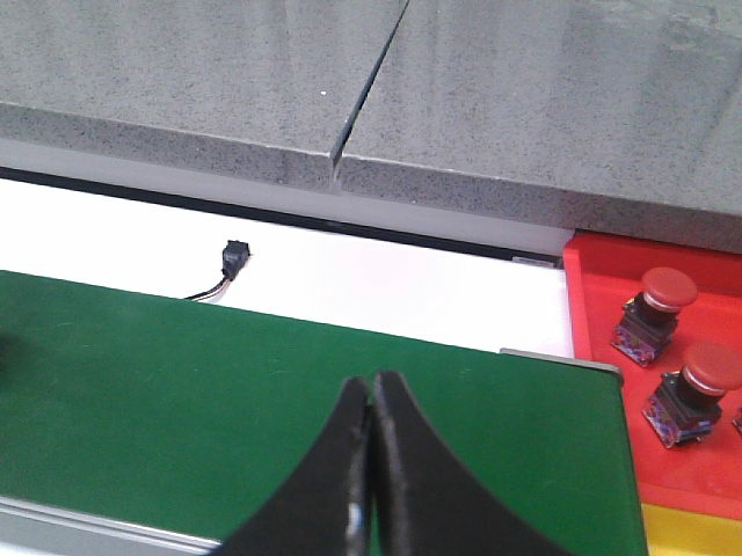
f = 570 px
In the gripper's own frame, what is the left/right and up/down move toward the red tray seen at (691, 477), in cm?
21.3 cm right and 19.9 cm down
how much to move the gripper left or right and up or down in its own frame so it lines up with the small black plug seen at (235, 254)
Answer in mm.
124 mm left and 100 mm down
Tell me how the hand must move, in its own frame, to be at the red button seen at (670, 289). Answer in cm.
21.2 cm right, 9.0 cm down and 28.4 cm forward
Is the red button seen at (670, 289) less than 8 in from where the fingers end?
No
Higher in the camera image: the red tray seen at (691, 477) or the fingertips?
The fingertips
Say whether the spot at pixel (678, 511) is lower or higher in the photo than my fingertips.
Lower
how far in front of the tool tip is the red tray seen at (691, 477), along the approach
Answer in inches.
8.5 in
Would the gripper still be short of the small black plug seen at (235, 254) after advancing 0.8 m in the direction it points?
No
